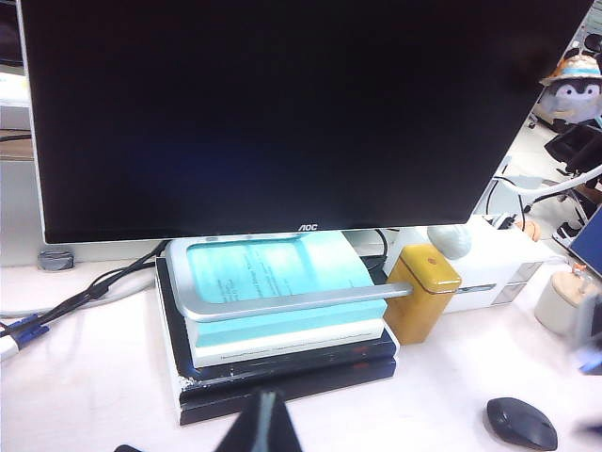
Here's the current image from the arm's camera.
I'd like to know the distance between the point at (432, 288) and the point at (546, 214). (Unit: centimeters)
298.9 centimeters
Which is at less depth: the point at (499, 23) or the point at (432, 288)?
the point at (499, 23)
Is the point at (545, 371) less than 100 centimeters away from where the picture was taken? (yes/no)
yes
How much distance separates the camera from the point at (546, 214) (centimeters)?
312.7 centimeters
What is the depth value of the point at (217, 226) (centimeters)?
45.7 centimeters
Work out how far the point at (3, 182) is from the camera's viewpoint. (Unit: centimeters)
52.0 centimeters
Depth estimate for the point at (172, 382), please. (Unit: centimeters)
49.8 centimeters
